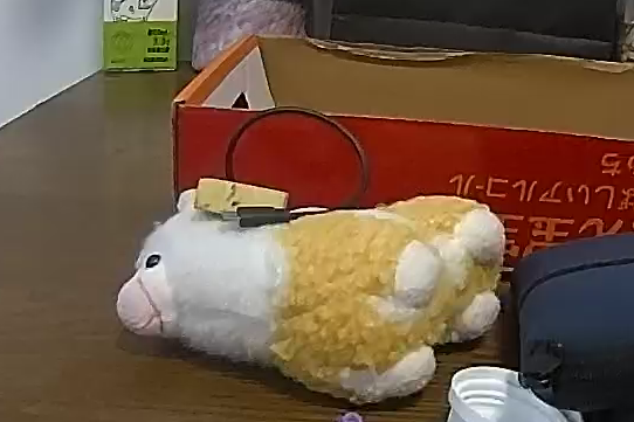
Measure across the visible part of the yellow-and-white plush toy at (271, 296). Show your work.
Real size ≈ 13.4 cm
Opposite edges: (120, 293), (497, 302)
Apparent size = √((497 - 120)² + (302 - 293)²) = 377 px
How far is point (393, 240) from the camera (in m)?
0.270
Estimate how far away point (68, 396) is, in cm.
27.7
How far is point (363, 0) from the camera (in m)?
0.757
